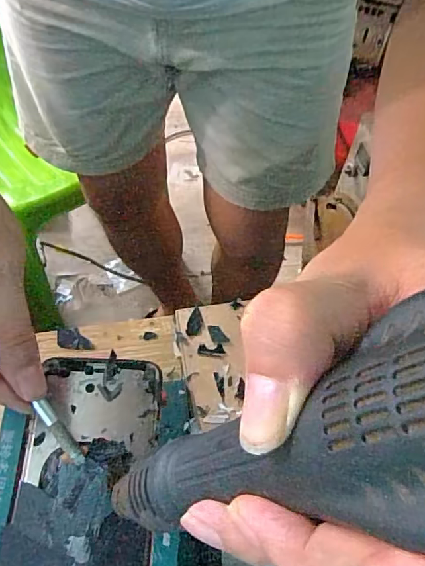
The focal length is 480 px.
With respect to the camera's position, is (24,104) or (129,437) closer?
(129,437)

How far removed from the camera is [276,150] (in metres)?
0.57

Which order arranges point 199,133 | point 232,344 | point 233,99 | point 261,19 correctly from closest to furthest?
1. point 232,344
2. point 261,19
3. point 233,99
4. point 199,133

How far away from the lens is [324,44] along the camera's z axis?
1.630ft

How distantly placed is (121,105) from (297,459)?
537 millimetres

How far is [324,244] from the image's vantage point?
3.556 ft

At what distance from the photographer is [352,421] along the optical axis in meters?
0.10

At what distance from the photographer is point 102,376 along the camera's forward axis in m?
0.29

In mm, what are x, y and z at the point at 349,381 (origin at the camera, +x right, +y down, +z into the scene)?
(30, 22, 105)

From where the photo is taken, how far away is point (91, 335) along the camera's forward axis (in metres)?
0.37

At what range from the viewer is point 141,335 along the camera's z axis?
0.38 meters

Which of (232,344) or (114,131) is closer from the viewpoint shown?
(232,344)

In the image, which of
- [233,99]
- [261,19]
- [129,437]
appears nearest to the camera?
[129,437]

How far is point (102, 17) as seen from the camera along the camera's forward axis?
0.49 m

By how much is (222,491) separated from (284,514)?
2.7 cm

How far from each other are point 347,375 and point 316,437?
0.02m

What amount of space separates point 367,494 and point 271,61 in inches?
19.30

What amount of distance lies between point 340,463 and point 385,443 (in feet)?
0.05

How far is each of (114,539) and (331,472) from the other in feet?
0.61

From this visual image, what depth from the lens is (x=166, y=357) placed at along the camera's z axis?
0.37 meters

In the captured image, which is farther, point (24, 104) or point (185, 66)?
point (24, 104)

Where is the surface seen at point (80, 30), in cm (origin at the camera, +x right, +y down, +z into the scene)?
(-13.1, -24.7, 50.5)

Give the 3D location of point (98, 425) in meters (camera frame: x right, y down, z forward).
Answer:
(-0.067, 0.085, 0.276)
